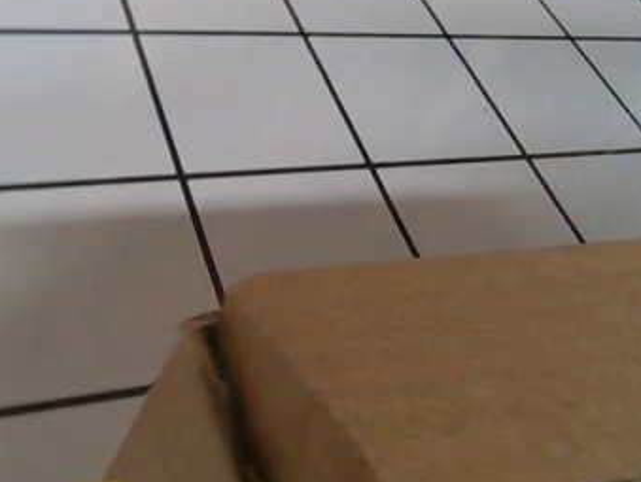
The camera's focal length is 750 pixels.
Taking 17 centimeters as the threshold, is the spot at pixel <388, 229> beyond it from the camera? Reply YES or NO.
Answer:
YES.
Distance from the spot at pixel <254, 416> to the spot at pixel <203, 310>?
Answer:
20.1 centimeters.
How far is the spot at pixel <583, 10> from where the picture was taken?
Answer:
55.8 centimeters.
Tell me: the spot at pixel <477, 106> or the spot at pixel <203, 310>, which is nearer the camera?
Answer:
The spot at pixel <203, 310>.
Quick one: depth of the spot at pixel <8, 454>?
Answer:
23.5 centimeters.
Let me know the depth of the spot at pixel <254, 416>.
Answer:
9.9 centimeters.
What's the depth to the spot at pixel <409, 295>?
Answer:
11.2 centimeters.
